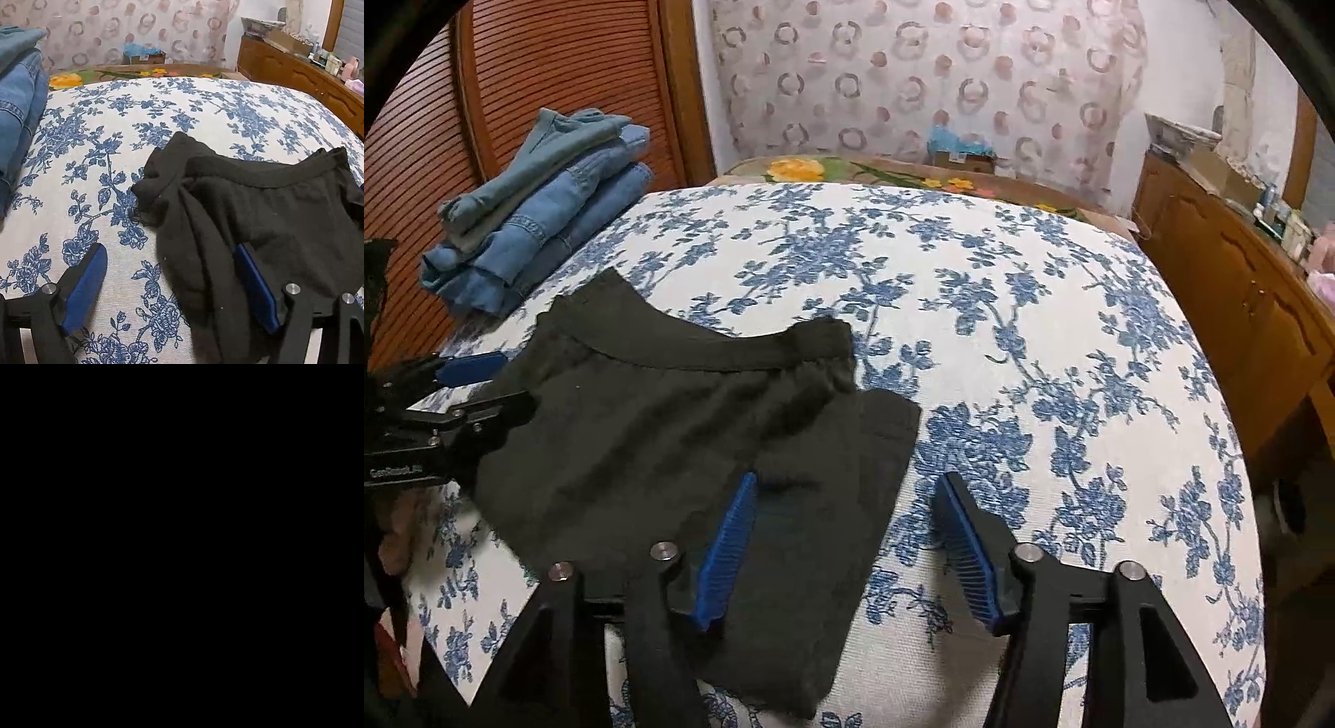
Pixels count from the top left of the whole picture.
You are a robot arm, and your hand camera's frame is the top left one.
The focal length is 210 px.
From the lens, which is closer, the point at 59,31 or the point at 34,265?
the point at 34,265

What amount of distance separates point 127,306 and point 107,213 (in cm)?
6.6

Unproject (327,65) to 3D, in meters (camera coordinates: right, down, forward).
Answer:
(1.224, -0.990, 1.250)

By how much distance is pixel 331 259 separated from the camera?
0.11 meters

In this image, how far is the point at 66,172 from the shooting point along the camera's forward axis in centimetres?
16.3

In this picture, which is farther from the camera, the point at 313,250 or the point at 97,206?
the point at 97,206

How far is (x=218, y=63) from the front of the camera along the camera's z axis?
1921 mm

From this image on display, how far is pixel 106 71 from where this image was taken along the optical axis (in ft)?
3.60

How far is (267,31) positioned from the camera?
150.2cm

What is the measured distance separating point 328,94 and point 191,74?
952mm

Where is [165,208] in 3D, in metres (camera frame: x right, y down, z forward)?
(-0.010, 0.016, 0.126)

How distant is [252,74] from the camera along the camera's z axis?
182.8 cm

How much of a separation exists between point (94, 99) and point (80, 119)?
50 millimetres

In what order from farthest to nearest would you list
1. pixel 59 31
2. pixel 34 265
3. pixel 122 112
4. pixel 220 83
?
pixel 59 31, pixel 220 83, pixel 122 112, pixel 34 265

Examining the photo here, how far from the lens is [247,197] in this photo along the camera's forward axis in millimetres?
131

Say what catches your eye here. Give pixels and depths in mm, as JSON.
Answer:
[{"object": "crumpled black fabric pants", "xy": [271, 224], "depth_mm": 122}]

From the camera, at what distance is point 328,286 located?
99mm

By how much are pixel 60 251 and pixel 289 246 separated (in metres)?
0.15
